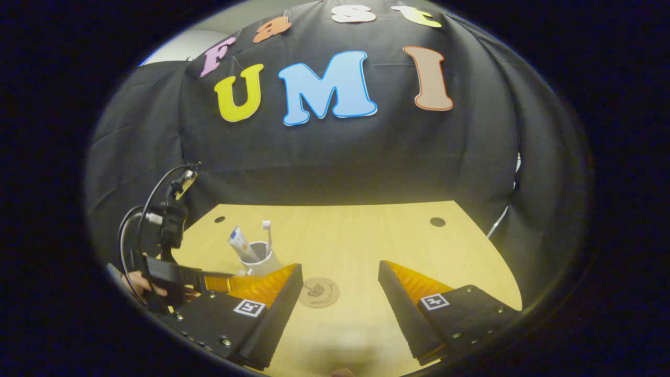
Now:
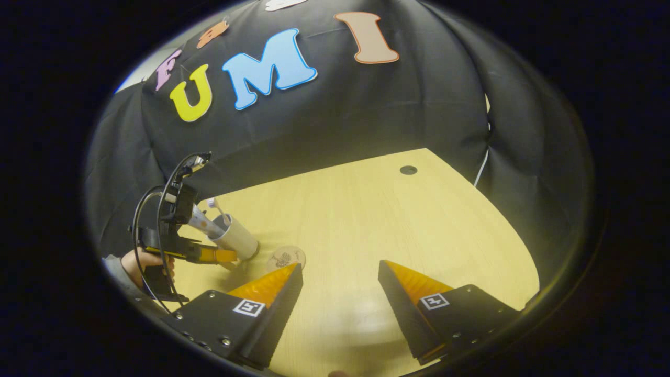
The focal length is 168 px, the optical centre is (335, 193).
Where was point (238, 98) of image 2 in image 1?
[289, 112]
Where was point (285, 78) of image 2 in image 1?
[343, 106]
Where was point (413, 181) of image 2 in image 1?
[440, 233]
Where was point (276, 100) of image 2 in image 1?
[329, 127]
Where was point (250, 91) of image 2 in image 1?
[304, 110]
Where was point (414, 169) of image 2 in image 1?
[443, 222]
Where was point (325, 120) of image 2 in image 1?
[372, 159]
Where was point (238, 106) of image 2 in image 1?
[287, 121]
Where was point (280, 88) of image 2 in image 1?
[336, 115]
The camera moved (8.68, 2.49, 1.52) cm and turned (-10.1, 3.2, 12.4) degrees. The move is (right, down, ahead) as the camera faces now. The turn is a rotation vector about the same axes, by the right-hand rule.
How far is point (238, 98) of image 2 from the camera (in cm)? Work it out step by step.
In image 1: (289, 112)
Lens distortion: too large to triangulate
Estimated depth ≈ 46.1 cm
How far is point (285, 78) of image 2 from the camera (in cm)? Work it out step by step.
In image 1: (343, 106)
Lens distortion: too large to triangulate
Estimated depth ≈ 41.4 cm
